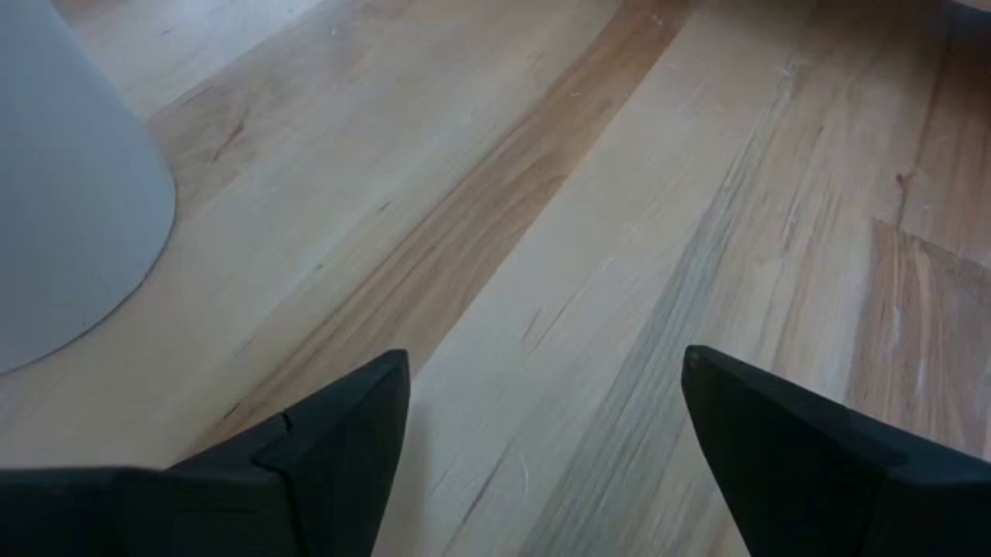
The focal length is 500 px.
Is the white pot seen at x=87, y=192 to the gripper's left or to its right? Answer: left
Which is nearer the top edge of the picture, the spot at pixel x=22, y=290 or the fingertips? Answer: the spot at pixel x=22, y=290
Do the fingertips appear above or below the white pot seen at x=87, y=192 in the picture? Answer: below
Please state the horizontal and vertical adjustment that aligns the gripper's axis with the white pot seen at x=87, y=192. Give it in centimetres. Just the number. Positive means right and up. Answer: (-10.4, 3.6)
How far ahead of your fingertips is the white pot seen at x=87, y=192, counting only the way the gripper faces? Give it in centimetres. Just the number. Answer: 1.6
